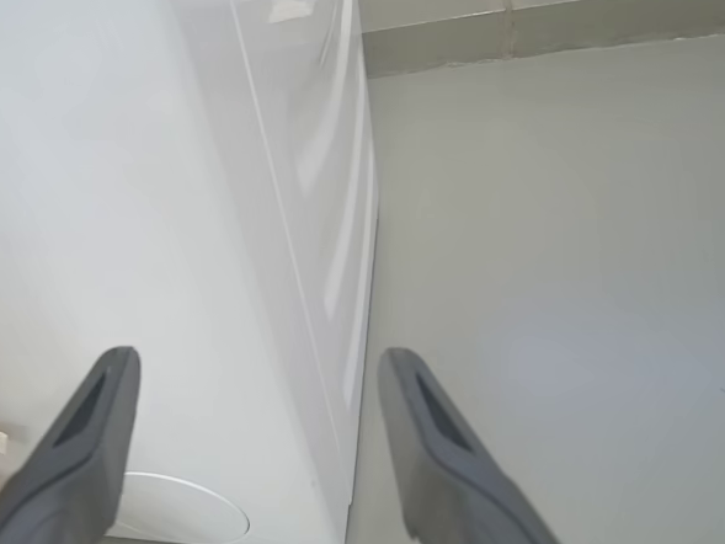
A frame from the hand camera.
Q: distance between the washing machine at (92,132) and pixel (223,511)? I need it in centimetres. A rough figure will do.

25 cm

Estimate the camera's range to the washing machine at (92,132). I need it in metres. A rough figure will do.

Roughly 0.17 m from the viewpoint.

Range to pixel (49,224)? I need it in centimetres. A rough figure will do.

It's roughly 20 cm from the lens.

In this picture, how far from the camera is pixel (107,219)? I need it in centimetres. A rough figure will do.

About 19 cm.

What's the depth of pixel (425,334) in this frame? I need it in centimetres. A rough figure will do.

It's about 55 cm away.

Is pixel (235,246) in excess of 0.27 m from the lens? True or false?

false

